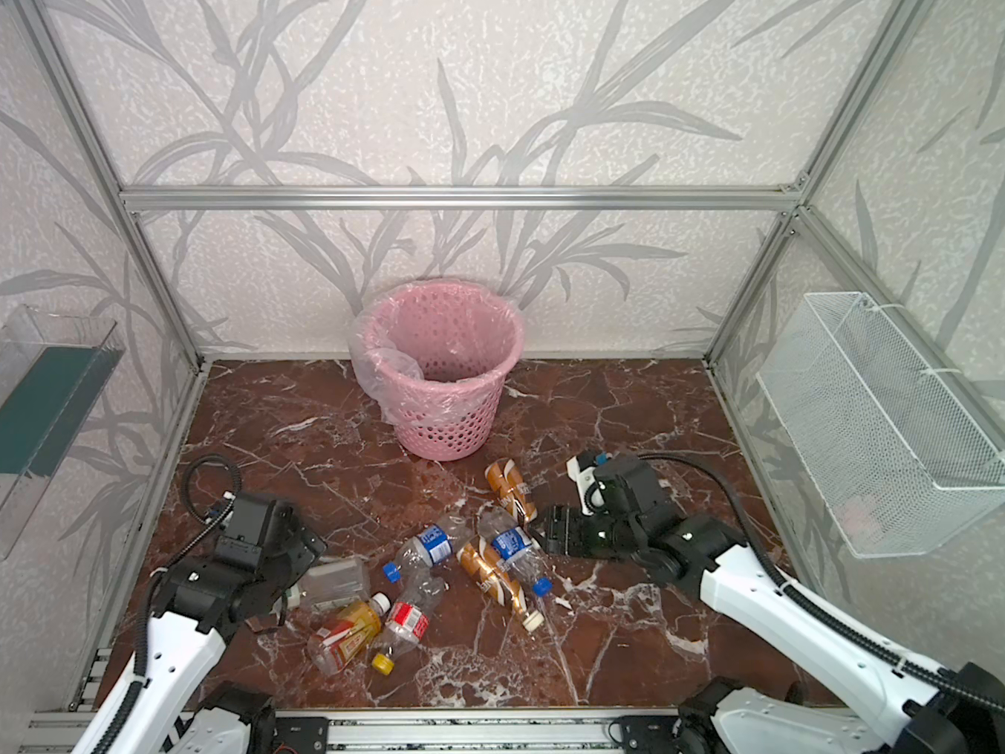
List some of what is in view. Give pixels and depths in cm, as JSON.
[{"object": "clear bottle blue cap", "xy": [432, 546], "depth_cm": 89.0}, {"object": "white wire mesh basket", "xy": [870, 459], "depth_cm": 81.7}, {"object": "brown coffee bottle", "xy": [475, 556], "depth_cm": 87.3}]
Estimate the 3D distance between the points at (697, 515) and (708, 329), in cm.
77.7
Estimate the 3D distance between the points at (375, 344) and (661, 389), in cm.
65.9
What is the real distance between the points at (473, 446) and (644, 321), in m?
0.516
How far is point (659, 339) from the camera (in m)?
1.267
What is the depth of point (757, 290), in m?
1.108
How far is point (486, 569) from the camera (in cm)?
87.4
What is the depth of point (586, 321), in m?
1.224
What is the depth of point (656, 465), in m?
1.060
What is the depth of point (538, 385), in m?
1.193
